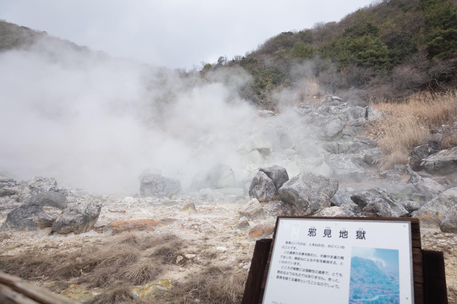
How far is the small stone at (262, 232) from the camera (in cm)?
290.4
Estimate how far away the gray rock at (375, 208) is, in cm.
304.5
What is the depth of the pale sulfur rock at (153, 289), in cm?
181.7
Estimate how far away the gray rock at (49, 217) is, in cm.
316.0
